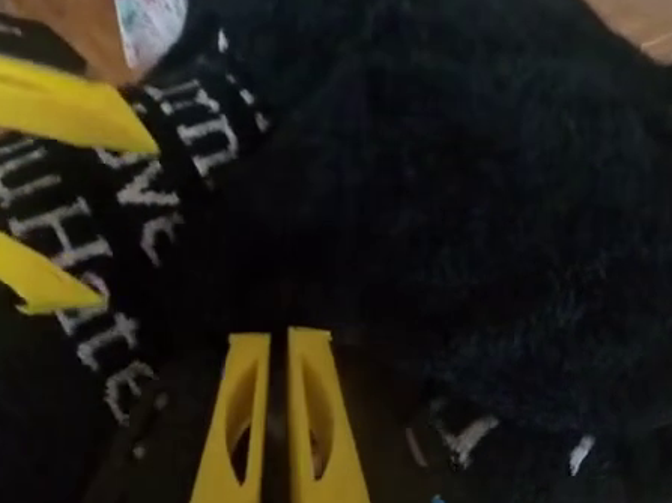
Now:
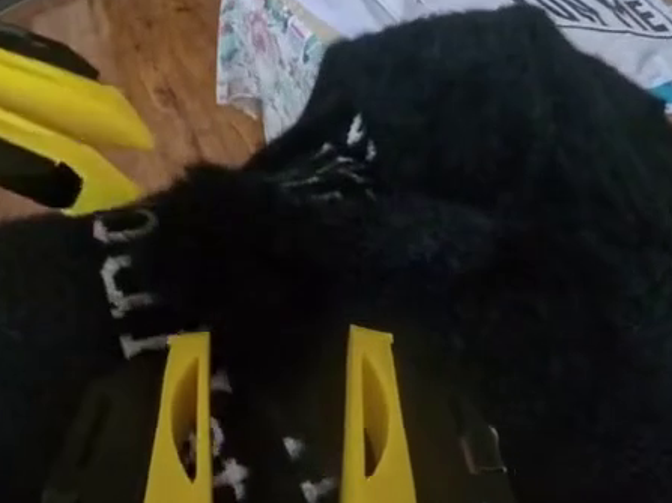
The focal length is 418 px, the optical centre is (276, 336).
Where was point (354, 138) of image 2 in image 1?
[222, 43]
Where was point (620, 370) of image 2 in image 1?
[476, 158]
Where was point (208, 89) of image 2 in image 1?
[120, 57]
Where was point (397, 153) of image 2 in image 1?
[249, 37]
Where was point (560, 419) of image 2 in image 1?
[421, 214]
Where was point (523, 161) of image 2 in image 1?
[366, 16]
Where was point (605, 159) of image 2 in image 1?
[453, 1]
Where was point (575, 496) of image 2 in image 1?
[454, 284]
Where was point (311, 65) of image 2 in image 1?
out of view
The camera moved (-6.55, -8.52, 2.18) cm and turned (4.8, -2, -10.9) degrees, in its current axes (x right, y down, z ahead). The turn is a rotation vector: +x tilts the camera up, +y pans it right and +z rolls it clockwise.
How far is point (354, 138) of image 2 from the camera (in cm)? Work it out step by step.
Same point in image 1: (222, 43)
Lens distortion: too large to triangulate
Depth by eye ≈ 36.6 cm
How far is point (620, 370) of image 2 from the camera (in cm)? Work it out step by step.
Same point in image 1: (476, 158)
Lens distortion: too large to triangulate
Depth by eye ≈ 20.9 cm
